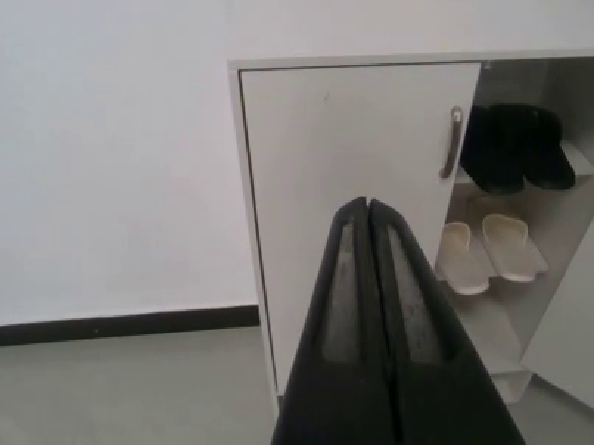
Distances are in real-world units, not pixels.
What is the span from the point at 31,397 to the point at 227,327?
40.1cm

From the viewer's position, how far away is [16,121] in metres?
0.74

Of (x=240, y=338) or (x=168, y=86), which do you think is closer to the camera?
(x=168, y=86)

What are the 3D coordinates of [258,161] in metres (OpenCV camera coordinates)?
(-0.038, -0.061, 0.486)

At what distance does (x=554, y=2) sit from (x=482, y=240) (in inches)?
15.24

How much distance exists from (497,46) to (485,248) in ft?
1.40

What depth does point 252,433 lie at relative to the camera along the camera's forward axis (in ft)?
2.98

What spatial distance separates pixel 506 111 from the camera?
2.278 ft

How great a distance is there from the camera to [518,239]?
0.81 meters

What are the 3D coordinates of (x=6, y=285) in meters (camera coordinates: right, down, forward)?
(-0.552, 0.120, 0.952)

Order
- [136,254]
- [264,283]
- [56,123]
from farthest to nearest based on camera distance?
[136,254]
[56,123]
[264,283]

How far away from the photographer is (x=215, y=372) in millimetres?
999

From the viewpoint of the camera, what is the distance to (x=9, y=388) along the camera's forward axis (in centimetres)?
99.5

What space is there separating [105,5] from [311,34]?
0.34 meters

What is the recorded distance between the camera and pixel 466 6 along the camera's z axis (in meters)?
0.54

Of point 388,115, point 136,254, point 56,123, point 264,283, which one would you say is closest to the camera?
point 388,115

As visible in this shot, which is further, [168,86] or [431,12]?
[168,86]

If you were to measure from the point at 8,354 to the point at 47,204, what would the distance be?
0.42m

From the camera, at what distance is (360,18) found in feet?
1.66

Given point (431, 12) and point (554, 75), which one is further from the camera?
point (554, 75)

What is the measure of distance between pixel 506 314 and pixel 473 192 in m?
0.26

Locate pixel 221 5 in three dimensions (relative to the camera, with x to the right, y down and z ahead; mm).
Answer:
(-98, -285, 649)

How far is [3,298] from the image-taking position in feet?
3.20
